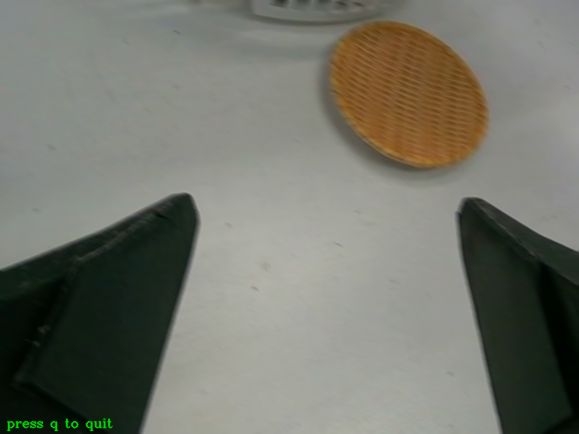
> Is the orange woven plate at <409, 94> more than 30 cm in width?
No.
